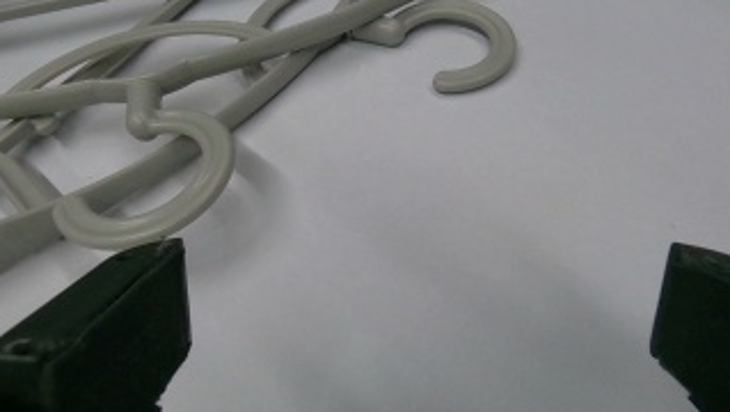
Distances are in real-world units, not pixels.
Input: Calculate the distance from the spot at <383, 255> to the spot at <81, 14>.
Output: 9.6 inches
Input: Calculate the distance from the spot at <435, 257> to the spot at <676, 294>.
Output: 3.9 inches
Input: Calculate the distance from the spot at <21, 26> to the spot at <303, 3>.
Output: 6.4 inches
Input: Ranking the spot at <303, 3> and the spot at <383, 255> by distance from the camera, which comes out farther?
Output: the spot at <303, 3>
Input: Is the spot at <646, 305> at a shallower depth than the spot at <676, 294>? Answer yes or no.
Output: no
